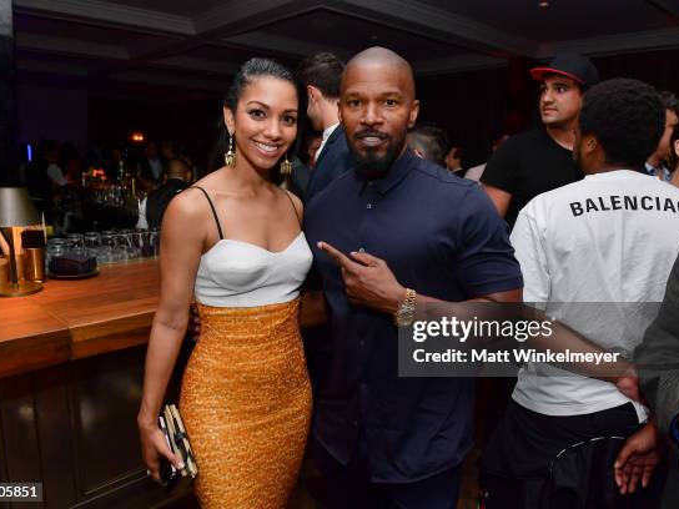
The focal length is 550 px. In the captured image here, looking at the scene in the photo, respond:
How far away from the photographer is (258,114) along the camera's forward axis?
62.4 inches

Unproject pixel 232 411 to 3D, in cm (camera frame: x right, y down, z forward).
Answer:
(-32, 46, 161)

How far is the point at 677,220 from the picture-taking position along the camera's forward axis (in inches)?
62.1

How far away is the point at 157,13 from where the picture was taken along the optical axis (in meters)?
8.12

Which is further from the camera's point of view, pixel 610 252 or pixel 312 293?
pixel 312 293

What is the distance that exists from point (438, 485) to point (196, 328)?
0.86 meters

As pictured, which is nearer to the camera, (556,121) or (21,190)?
(21,190)

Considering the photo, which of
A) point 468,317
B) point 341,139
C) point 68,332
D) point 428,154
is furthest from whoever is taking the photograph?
point 428,154

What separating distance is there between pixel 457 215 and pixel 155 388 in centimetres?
95

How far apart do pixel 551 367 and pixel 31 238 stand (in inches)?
86.7

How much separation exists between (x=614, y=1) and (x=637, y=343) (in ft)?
24.6

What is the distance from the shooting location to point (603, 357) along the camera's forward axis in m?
1.61

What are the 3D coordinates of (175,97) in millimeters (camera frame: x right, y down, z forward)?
(-5020, -4790, 16676)

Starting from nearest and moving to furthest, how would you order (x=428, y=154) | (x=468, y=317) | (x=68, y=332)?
(x=468, y=317) → (x=68, y=332) → (x=428, y=154)

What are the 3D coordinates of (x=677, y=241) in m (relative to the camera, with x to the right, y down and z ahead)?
(0.96, -0.04, 1.58)

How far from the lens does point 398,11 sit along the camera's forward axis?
748cm

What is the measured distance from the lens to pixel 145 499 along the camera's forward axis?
7.70 ft

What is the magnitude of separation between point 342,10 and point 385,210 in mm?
6517

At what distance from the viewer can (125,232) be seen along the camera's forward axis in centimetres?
301

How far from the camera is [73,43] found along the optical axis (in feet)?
32.6

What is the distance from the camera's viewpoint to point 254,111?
1580mm

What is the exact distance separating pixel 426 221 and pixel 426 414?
1.72ft

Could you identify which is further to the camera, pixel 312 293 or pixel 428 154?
pixel 428 154
